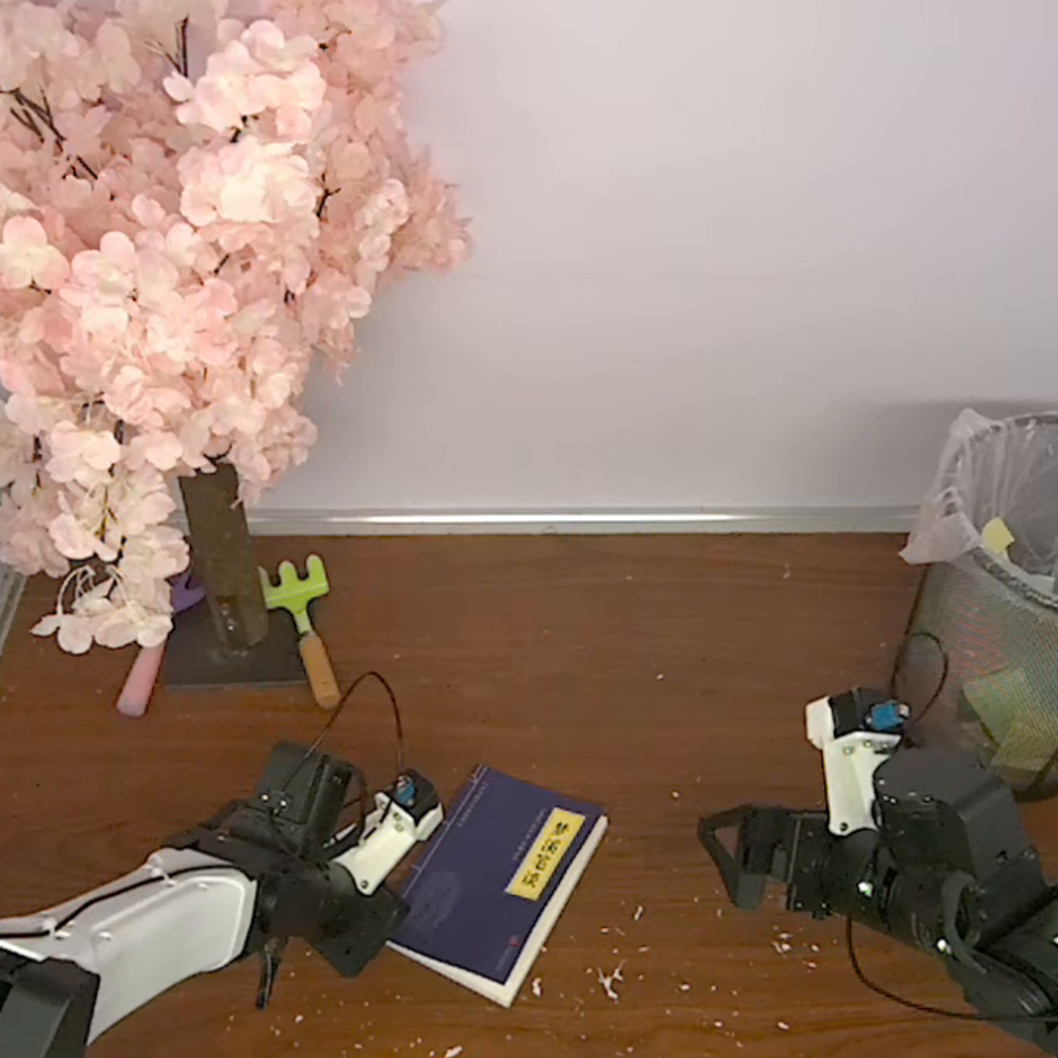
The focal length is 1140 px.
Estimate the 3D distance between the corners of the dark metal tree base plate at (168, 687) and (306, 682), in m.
0.137
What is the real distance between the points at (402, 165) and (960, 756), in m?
0.643
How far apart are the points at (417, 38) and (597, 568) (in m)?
0.539
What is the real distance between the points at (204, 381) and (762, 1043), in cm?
64.1
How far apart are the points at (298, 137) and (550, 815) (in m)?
0.599
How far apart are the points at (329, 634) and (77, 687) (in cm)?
25.0
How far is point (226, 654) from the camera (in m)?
1.127
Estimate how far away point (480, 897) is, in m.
0.942
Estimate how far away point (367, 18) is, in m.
0.786
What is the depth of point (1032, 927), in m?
0.575
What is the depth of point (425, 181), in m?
0.936
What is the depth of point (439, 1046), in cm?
87.9
